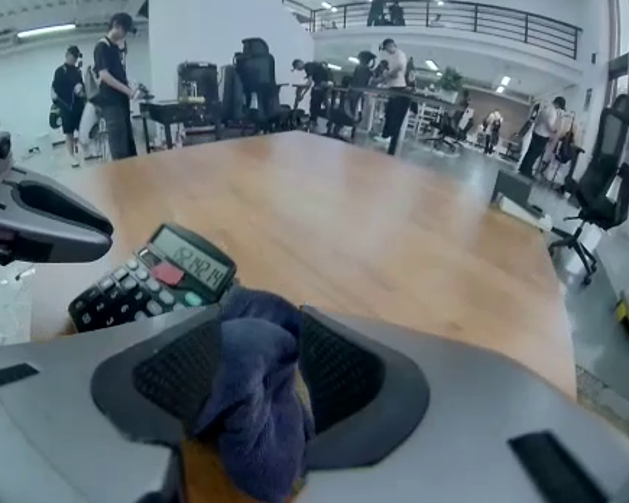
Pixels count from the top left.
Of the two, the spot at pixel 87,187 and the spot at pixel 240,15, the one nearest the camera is the spot at pixel 87,187.
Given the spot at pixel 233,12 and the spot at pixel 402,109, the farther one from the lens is the spot at pixel 233,12.
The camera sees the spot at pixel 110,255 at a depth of twenty-one centimetres.
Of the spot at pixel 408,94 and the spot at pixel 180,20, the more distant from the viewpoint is the spot at pixel 180,20.
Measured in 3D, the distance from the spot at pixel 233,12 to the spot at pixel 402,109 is three hundred thirty centimetres.
